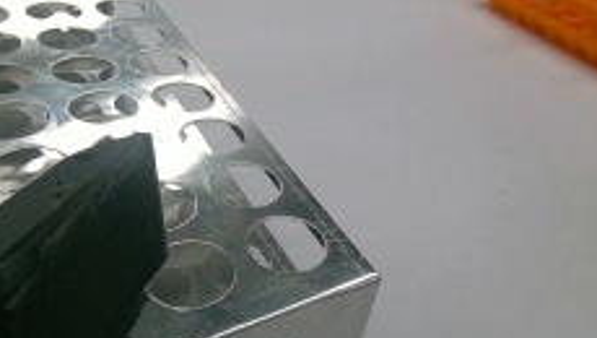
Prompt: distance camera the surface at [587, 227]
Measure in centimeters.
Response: around 27.0 centimeters

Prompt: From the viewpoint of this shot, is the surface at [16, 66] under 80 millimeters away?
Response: no

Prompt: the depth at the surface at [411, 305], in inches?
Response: around 8.7 inches

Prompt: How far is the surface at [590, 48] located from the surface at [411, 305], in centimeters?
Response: around 31.9 centimeters

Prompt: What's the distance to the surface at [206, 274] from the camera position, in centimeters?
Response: around 12.9 centimeters

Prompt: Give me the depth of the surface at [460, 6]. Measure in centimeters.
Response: around 50.8 centimeters

